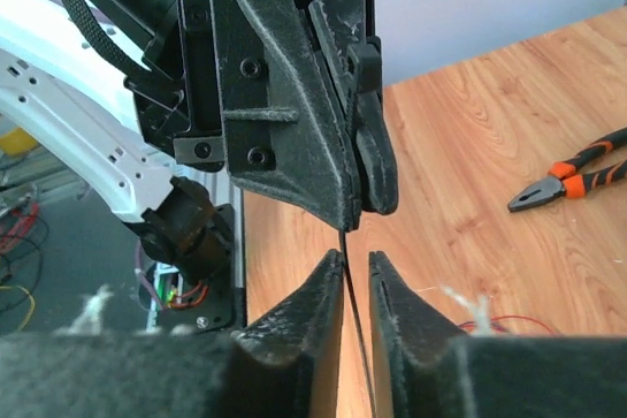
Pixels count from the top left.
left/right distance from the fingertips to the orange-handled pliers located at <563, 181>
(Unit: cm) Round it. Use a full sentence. Taken left-right from the claw, the orange-handled pliers located at <563, 181> is located 25 centimetres to the right.
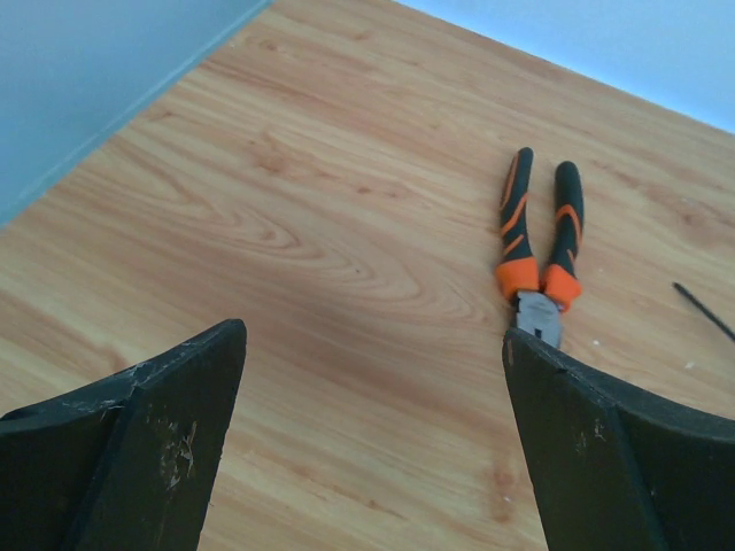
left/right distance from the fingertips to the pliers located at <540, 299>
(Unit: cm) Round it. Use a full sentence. Taken left-right from the claw, the pliers located at <540, 299> is located 10 centimetres to the right.
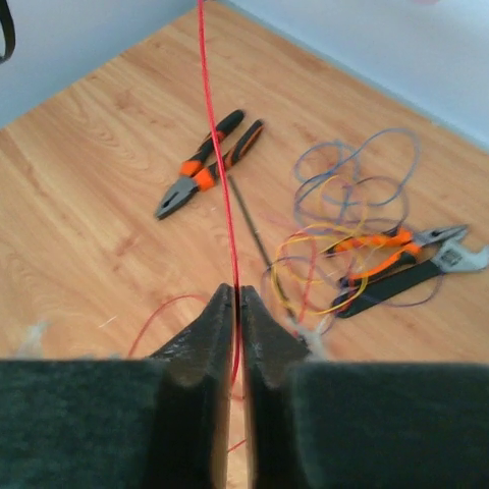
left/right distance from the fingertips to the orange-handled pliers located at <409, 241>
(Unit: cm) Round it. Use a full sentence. Taken left-right from the claw, the orange-handled pliers located at <409, 241> is located 20 centimetres to the right.
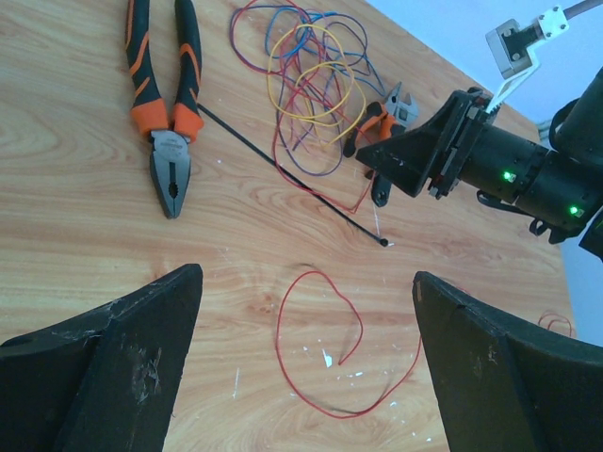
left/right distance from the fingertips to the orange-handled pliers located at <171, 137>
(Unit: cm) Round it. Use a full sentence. Taken left-right from the claw, the orange-handled pliers located at <171, 137> is located 11 centimetres to the left.
